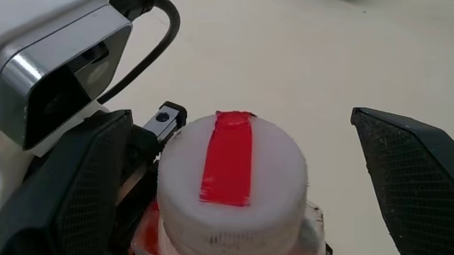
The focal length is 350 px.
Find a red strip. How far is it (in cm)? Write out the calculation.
Location: (226, 178)
Endpoints: (207, 155), (251, 160)
Size in the image = √((251 − 207)² + (160 − 155)²) = 44 px
Actual size ≈ 1.2 cm
Depth = focal length × actual size / size in the image = 350 × 1.2 / 44 = 9.5 cm
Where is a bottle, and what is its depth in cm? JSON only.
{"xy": [232, 229], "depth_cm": 7.9}
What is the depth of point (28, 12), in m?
0.095
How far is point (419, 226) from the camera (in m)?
0.072
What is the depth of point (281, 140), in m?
0.098
